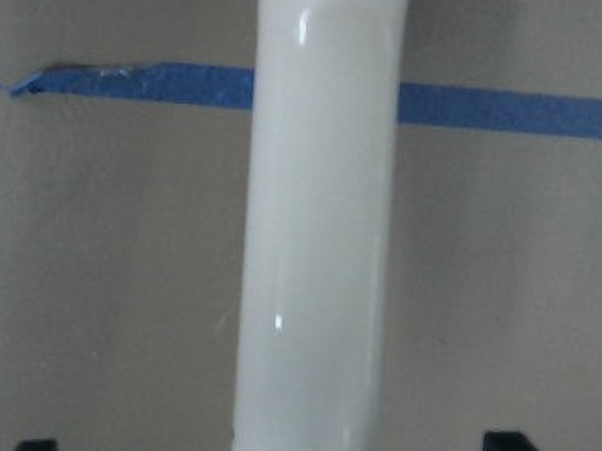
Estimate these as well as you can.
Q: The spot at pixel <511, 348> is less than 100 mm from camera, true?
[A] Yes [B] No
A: [B]
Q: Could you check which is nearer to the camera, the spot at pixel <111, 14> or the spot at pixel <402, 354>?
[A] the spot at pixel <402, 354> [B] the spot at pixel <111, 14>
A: [B]
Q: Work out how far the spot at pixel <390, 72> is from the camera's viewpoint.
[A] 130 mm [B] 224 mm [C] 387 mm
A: [A]
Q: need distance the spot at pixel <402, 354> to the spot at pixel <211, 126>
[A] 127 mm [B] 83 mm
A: [B]
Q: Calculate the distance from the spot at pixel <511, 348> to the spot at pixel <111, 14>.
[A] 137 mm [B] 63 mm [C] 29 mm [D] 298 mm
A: [A]
